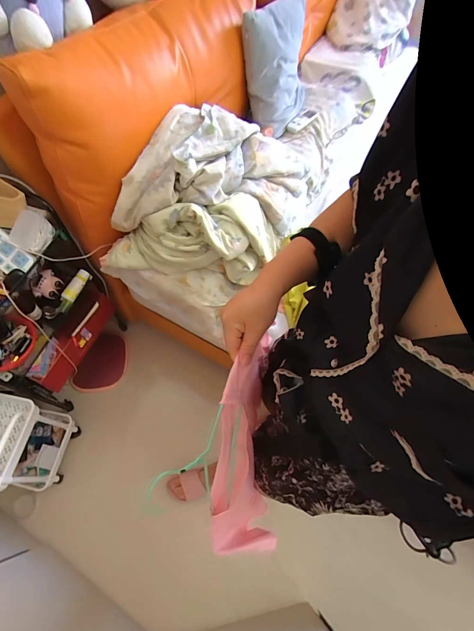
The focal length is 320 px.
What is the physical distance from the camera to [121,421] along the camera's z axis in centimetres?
150.6

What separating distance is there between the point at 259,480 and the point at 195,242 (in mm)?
582

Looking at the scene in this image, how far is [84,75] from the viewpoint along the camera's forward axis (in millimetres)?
698

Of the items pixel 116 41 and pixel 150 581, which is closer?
pixel 116 41

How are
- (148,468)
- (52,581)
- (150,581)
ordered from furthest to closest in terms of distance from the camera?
1. (148,468)
2. (150,581)
3. (52,581)

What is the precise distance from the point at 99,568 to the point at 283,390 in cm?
122.3

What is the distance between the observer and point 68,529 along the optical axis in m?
1.178

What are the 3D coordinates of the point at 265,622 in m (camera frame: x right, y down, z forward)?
(0.082, 0.929, 0.953)

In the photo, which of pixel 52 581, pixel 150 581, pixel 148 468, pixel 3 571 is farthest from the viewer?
pixel 148 468

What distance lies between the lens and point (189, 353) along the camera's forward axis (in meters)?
1.716

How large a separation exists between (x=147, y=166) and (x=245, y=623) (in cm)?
137.1

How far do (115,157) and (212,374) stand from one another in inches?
48.85

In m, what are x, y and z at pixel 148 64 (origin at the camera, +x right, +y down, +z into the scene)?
(-0.232, -0.647, 0.815)

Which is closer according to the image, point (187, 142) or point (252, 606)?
point (187, 142)

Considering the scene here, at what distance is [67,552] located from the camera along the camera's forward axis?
1120mm

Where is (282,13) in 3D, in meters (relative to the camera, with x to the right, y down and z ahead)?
(0.125, -0.869, 0.941)

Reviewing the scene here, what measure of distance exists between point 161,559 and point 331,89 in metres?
1.983

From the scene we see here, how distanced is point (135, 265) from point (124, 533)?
3.767 ft

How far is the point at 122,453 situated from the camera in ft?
4.803

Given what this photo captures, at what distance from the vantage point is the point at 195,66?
0.857 m

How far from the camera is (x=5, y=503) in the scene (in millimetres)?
1080

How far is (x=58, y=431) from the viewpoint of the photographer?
3.938 feet

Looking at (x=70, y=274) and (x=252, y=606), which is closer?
(x=70, y=274)
